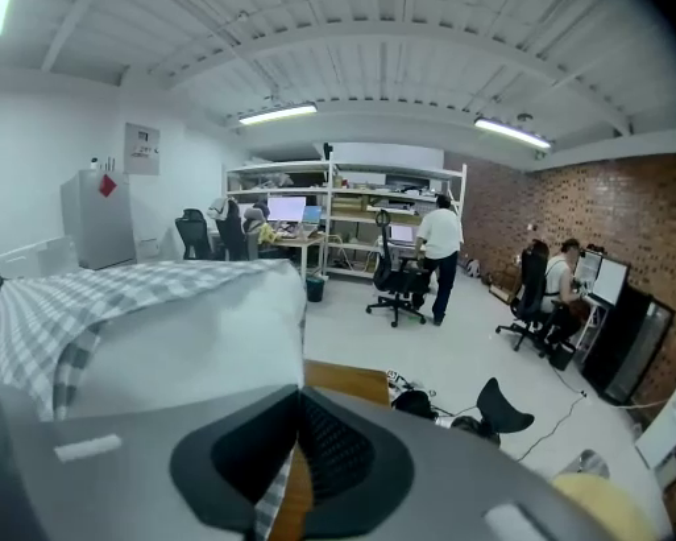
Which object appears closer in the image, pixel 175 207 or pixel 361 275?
pixel 175 207

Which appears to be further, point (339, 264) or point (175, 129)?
point (339, 264)

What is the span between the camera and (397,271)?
1.968m

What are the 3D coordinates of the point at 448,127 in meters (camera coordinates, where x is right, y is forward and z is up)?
(1.766, 2.620, 2.199)

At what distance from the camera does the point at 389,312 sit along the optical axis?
7.213 feet

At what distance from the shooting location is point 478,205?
433.8cm

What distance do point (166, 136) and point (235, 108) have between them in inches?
53.10

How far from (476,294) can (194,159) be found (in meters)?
4.676

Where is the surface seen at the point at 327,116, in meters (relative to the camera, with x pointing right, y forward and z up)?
(-0.093, 2.818, 2.473)

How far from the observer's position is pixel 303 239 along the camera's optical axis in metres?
2.194

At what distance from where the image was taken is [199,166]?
225.0cm

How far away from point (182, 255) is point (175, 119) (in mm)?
1766

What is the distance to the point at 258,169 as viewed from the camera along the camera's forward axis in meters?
2.932

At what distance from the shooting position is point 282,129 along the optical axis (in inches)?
119.75

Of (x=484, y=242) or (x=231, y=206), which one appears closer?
(x=231, y=206)

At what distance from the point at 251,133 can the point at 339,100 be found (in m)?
1.709

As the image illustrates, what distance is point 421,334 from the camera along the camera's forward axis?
1812mm

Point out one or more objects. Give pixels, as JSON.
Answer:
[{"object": "pillow", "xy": [194, 334]}]
